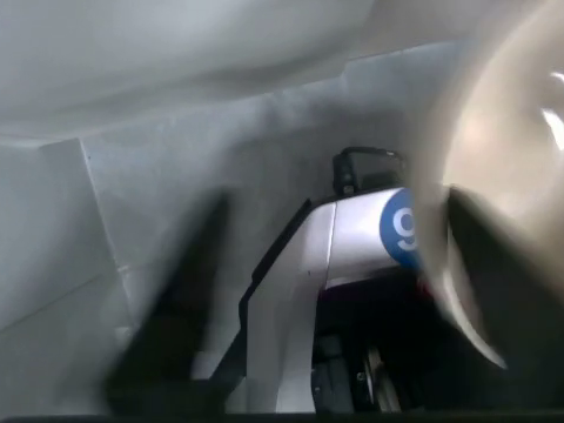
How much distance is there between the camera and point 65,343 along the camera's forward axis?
20.49 inches

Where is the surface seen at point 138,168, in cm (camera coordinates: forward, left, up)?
(66.2, 24.3, 7.2)

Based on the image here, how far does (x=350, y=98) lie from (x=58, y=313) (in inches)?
21.18

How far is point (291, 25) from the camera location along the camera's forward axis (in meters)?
0.310

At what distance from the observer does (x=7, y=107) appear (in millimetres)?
383

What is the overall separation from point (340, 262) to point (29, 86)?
336 mm

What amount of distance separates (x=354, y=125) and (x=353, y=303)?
332 mm

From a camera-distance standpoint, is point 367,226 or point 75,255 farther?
point 75,255

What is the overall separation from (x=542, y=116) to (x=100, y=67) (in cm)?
32.5

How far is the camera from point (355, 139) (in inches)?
25.44

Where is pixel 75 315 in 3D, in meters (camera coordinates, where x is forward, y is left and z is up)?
(0.553, 0.291, -0.148)

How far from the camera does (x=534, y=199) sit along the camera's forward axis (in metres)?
0.194

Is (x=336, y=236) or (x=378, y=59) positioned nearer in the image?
(x=336, y=236)

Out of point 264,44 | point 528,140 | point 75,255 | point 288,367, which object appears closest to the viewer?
point 528,140

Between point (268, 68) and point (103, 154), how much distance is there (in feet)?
1.249

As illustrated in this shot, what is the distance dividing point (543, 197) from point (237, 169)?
0.515 metres

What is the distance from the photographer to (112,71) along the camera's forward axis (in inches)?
13.36

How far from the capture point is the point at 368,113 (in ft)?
2.099

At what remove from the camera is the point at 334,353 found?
455mm

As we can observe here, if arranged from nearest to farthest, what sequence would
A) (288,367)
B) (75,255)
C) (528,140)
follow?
(528,140) < (288,367) < (75,255)

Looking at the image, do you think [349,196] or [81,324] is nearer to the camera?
[349,196]

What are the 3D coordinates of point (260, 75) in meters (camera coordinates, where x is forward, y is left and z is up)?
(0.434, 0.025, 0.152)

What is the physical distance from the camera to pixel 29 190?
0.518 meters
